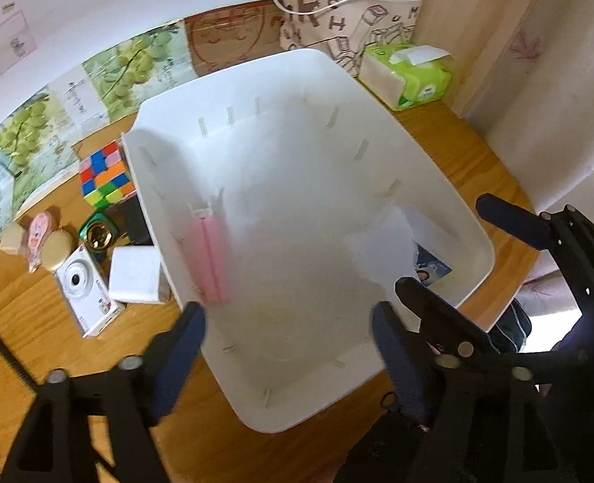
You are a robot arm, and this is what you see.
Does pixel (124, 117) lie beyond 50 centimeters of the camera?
Nope.
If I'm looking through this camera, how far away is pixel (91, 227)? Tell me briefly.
Pixel (91, 227) lies at roughly 21.9 centimeters from the camera.
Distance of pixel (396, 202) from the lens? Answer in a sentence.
In this image, the depth of pixel (396, 202) is roughly 30.4 centimeters.
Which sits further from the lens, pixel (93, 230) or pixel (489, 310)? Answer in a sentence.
Between pixel (489, 310) and pixel (93, 230), the one lying at greater depth is pixel (489, 310).
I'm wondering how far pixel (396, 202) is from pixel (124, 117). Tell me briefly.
The straight-line distance between pixel (124, 117) and pixel (396, 202) is 39.9 centimeters.
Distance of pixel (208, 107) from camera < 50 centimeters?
Yep.
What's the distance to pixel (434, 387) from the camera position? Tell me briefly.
The image puts pixel (434, 387) at a depth of 6.7 centimeters.
